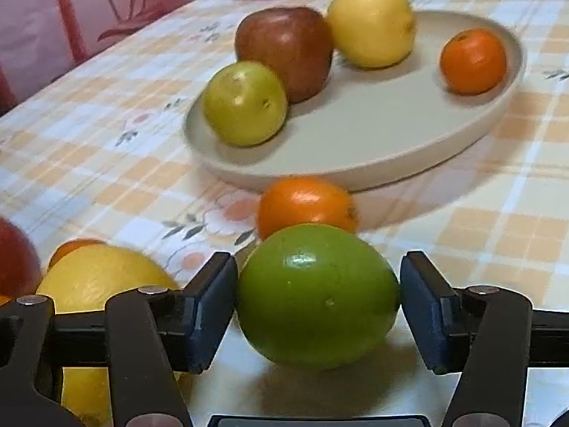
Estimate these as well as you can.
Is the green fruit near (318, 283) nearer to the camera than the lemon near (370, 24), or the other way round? The green fruit, I think.
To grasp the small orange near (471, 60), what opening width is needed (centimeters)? Somewhere near 3.8 cm.
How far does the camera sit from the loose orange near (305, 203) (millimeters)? It's 211 mm away.
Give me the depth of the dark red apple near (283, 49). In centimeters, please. 32.2 cm.
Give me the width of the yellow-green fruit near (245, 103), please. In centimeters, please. roughly 4.7 cm
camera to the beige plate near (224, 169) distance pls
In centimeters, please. Estimated at 25.8 cm.
